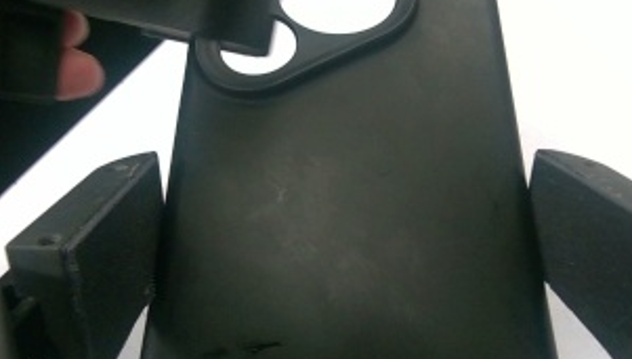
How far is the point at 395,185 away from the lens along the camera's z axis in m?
0.083

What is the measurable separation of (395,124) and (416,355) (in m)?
0.043

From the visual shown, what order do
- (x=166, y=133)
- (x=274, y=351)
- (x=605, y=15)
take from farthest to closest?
(x=166, y=133)
(x=605, y=15)
(x=274, y=351)

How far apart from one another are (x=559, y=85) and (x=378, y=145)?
0.548 feet

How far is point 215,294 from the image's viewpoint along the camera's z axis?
0.073 meters

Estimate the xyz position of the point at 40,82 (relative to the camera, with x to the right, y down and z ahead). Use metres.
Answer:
(-0.079, -0.028, 0.130)

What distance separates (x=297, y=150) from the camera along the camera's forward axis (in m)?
0.086

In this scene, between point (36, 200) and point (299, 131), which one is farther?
point (36, 200)

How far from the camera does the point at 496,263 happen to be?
7.8cm

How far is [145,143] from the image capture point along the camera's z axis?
0.335 m

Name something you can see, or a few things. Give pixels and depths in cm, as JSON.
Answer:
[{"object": "case", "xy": [341, 208], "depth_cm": 8.1}]

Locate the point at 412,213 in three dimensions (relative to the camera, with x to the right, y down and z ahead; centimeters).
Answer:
(1.7, 0.6, 8.1)

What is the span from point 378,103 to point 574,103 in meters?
0.152

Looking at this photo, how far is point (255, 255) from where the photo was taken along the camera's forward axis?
0.076 metres

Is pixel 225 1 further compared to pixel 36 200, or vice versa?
pixel 36 200

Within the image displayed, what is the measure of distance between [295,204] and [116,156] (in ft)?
0.982

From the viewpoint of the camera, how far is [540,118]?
0.207 meters

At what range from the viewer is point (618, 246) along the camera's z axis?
6.8 cm
